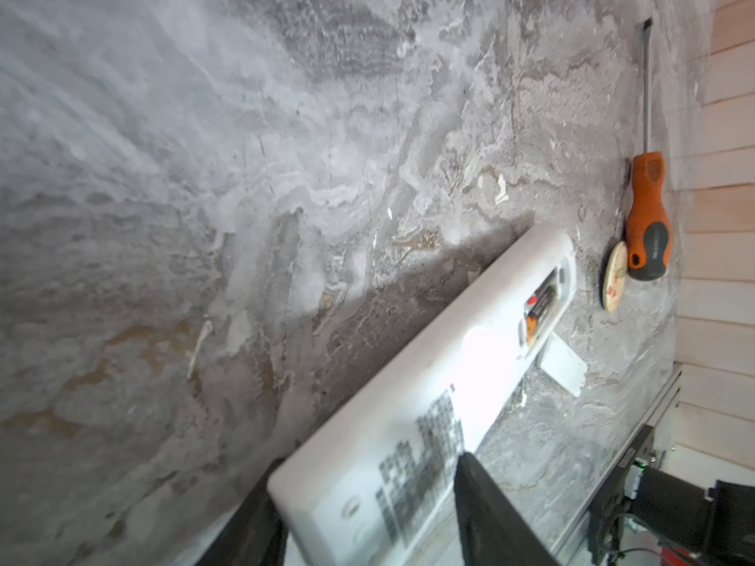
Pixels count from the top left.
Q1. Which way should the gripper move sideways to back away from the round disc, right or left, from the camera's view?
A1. left

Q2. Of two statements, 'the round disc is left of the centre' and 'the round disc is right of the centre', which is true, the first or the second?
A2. the second

